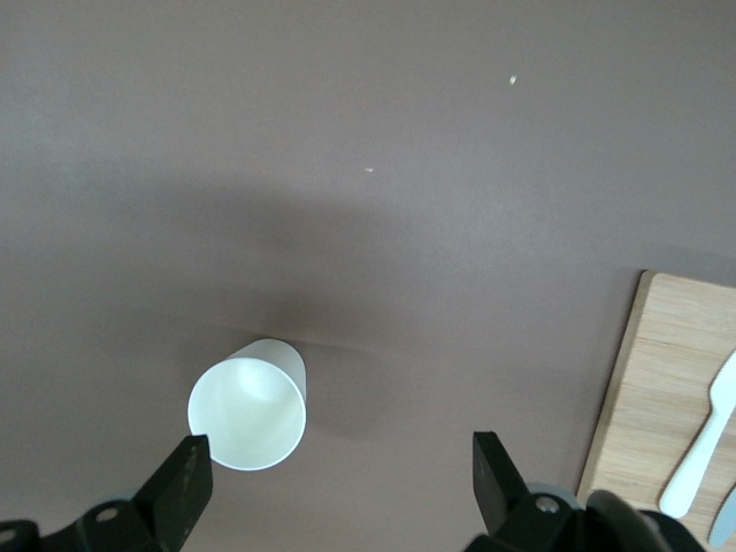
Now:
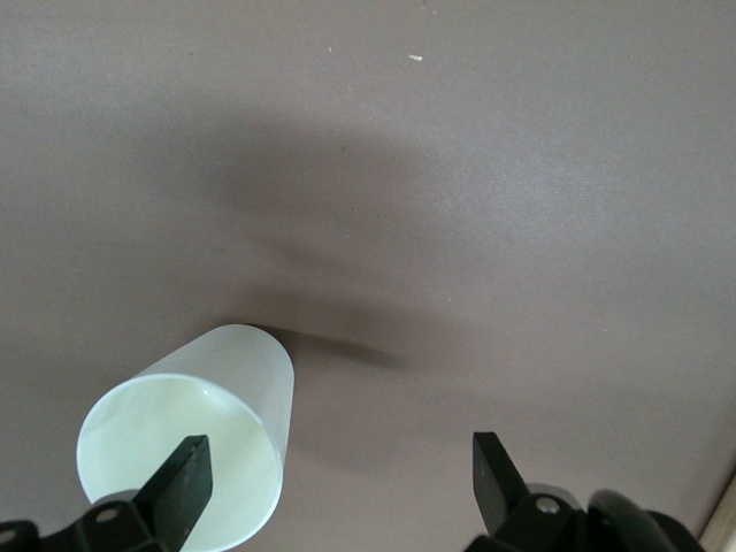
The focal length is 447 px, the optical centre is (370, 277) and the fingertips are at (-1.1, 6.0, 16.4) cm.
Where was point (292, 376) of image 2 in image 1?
[305, 371]
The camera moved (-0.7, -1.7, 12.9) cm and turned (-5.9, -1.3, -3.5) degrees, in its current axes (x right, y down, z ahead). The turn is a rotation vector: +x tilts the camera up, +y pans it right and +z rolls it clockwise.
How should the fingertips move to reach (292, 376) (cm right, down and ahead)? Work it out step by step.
Match in image 1: (305, 371)
Lens distortion: small
With the camera's turn undone = (305, 371) rotated by (5.9, 1.3, 3.5) degrees = (312, 320)
Disparity in y = 320 − 376 = -56 px
Pixels from centre = 320 − 277 = 43 px
Depth = (focal length × move down − pixels from centre × move ahead) ÷ disparity = (447 × (-1.7) − 43 × 12.9) ÷ (-56) = (-759.9 − 554.7) ÷ (-56) = -1314.6 ÷ (-56) = 23.5 cm
Right of the camera = (x − centre x) × depth ÷ focal length = (292 − 370) × 23.5 ÷ 447 = -4.1 cm
Down from the camera = (y − centre y) × depth ÷ focal length = (376 − 277) × 23.5 ÷ 447 = 5.2 cm
From the fingertips = (right, down, depth) − fingertips = (-4.1, 5.2, 23.5) − (-1.1, 6.0, 16.4) = (-3.0, -0.8, 7.1) cm
Between the fingers? no
